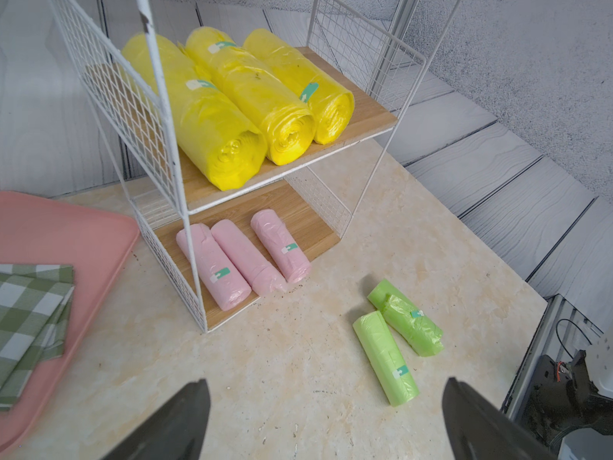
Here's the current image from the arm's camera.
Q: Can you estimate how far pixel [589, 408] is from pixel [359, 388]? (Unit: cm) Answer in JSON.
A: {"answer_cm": 33.8}
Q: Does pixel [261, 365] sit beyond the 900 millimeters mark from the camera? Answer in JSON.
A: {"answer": false}
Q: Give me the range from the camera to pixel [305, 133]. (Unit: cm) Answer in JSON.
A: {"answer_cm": 24.0}
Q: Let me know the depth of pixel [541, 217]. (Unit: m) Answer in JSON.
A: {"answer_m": 0.595}
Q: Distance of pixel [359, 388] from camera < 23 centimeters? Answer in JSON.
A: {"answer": false}
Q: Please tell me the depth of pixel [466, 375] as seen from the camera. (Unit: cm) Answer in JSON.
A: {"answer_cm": 43.0}
